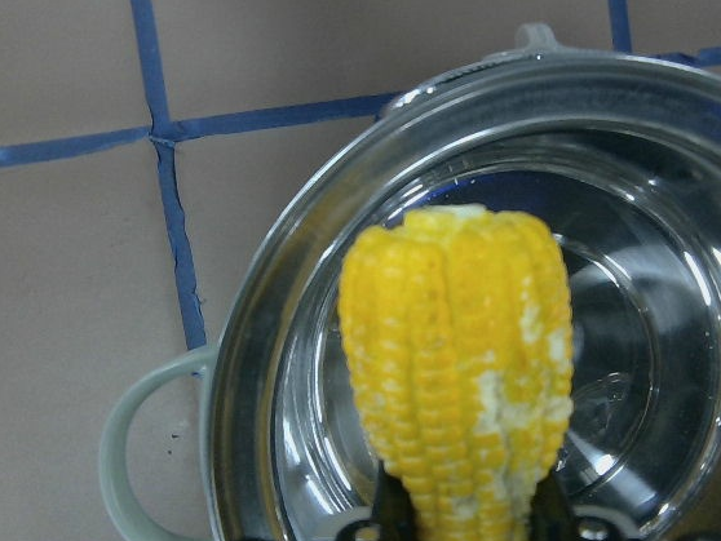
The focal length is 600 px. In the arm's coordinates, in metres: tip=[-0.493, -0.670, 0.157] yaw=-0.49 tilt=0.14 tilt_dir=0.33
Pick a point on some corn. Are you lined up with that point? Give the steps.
Corn: pixel (455, 314)
Going straight down, the gripper lands at: (460, 483)
Gap right in the picture ≈ -0.007 m
Gap up in the picture ≈ 0.049 m
Picture right, in the arm's axes = (cos(yaw), sin(yaw)) = (cos(-0.49), sin(-0.49)) = (0.882, -0.471)
Picture up, in the arm's axes = (-sin(yaw), cos(yaw)) = (0.471, 0.882)
Move = gap right × picture right + gap up × picture up = -0.007 × (0.882, -0.471) + 0.049 × (0.471, 0.882) = (0.017, 0.047) m
New position = tip + move = (-0.493, -0.670) + (0.017, 0.047) = (-0.476, -0.623) m
Distance to move = √(0.017² + 0.047²) = 0.050 m
Lined up (within 0.02 m)? 0.050 ≥ 0.02, so no
